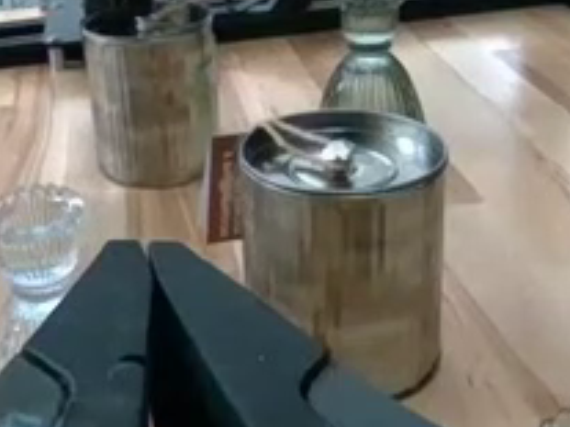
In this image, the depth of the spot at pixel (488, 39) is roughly 0.736m.
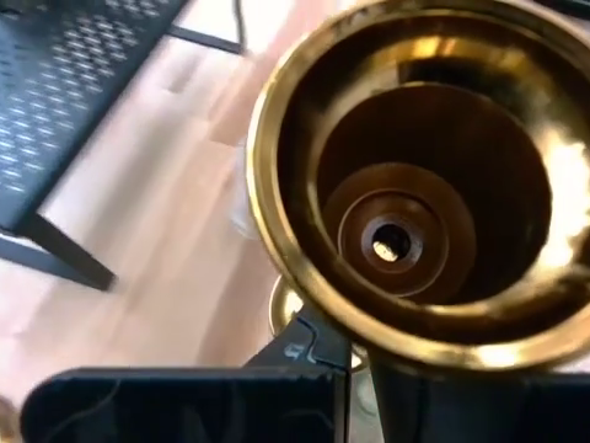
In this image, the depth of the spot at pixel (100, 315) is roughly 0.334m.
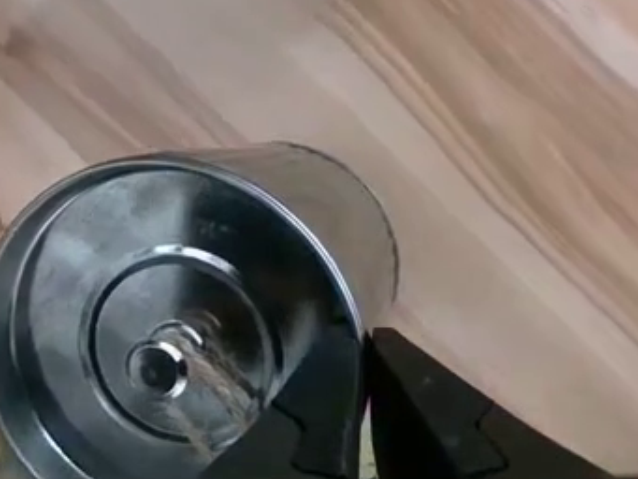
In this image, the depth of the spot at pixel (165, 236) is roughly 0.122m.
